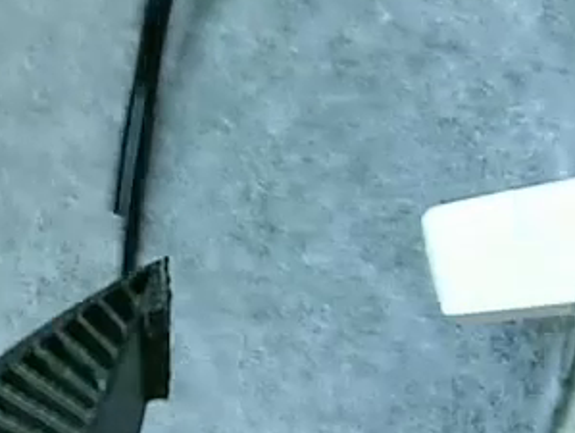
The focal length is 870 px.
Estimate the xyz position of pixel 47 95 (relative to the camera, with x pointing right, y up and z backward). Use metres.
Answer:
(-0.084, 0.042, -0.297)

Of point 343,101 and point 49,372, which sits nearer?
point 49,372

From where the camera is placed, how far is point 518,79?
17.3cm

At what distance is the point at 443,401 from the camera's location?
204mm

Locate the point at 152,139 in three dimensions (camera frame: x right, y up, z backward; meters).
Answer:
(-0.040, 0.023, -0.257)

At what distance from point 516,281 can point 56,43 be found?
187 mm

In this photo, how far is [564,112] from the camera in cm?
16.8

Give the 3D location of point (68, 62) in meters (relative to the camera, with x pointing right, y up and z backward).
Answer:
(-0.073, 0.051, -0.283)

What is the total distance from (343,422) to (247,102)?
85 millimetres

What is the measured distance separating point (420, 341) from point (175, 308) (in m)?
0.09

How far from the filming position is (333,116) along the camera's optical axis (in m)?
0.21

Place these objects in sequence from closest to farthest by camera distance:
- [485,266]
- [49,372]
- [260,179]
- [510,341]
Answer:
[49,372], [485,266], [510,341], [260,179]

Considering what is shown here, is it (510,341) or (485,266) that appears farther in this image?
(510,341)

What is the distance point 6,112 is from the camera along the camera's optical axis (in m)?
0.32

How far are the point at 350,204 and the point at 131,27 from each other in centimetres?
9.3

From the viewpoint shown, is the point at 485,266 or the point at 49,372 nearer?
the point at 49,372

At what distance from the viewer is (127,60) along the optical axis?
0.26 m

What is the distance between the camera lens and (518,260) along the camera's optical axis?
6.20 inches

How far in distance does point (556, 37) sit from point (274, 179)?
84 millimetres

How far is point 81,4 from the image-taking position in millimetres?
270

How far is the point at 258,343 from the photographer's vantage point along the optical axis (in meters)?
0.24

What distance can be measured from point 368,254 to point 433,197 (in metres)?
0.03

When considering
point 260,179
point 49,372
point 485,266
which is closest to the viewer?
point 49,372
